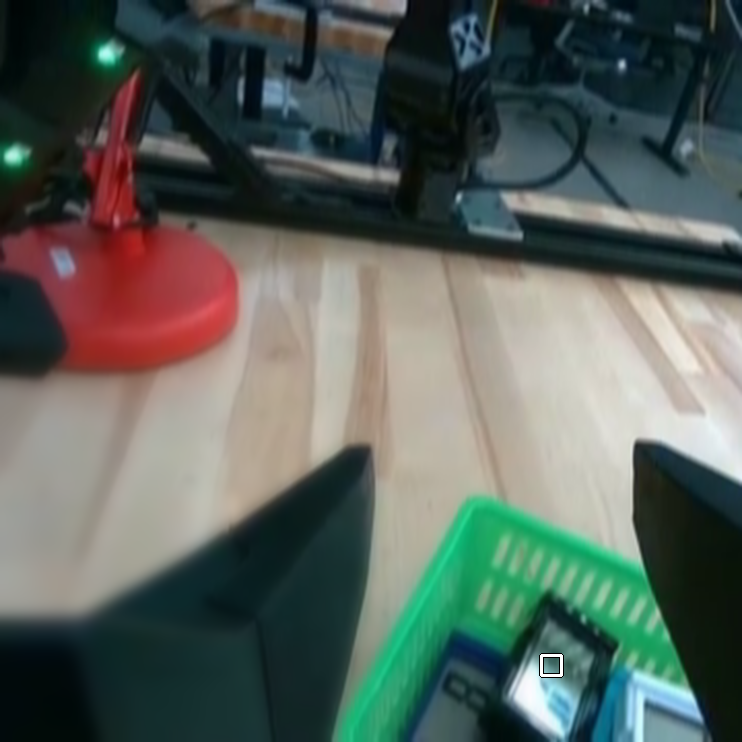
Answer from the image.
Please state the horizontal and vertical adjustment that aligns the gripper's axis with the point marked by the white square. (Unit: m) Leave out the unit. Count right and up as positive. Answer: (0.024, -0.132)
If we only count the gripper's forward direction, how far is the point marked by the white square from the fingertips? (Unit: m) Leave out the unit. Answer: 0.094
